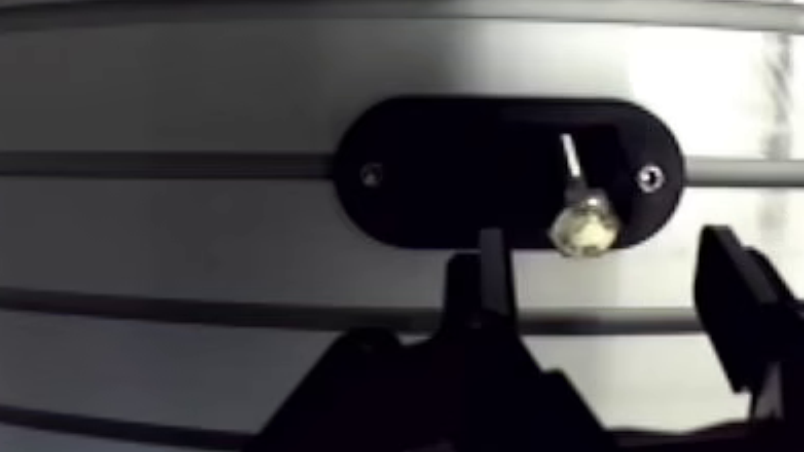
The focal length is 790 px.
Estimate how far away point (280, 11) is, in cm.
23.4
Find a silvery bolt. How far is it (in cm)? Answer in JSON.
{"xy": [582, 212], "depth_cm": 18.8}
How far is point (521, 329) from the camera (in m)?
0.256
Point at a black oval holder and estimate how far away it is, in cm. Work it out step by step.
Pixel: (506, 169)
Edge pixels: (327, 172), (683, 172)
Apparent span = 683 - 327 = 356 px
True span ≈ 10.5 cm
Distance from the camera = focal length × true span / apparent span = 790 × 10.5 / 356 = 23.3 cm
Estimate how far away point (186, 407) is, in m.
0.257
